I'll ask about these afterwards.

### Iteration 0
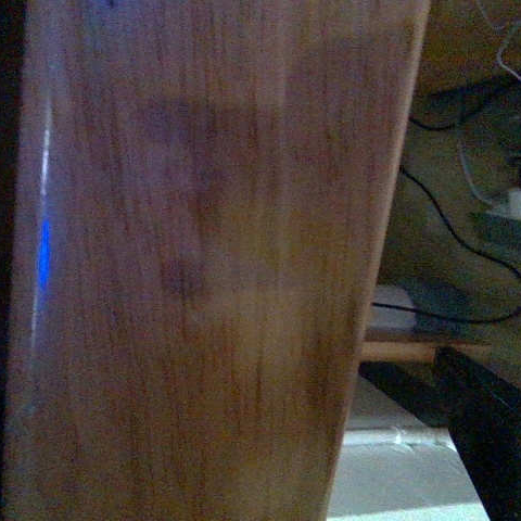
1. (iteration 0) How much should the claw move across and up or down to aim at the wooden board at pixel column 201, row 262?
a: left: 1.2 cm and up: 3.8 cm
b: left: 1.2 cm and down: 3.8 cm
a

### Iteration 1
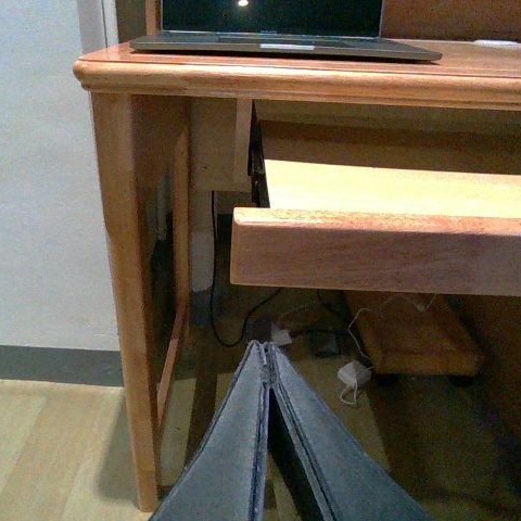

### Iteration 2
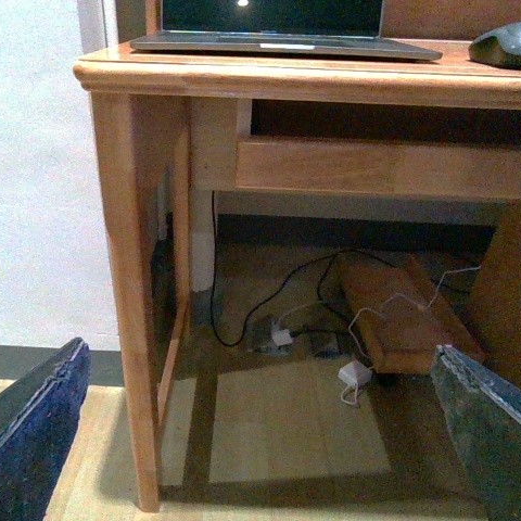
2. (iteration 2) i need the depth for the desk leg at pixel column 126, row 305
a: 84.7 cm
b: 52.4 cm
b
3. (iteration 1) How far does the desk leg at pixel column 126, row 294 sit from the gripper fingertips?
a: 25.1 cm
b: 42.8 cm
b
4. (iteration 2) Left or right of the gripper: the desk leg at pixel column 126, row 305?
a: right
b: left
b
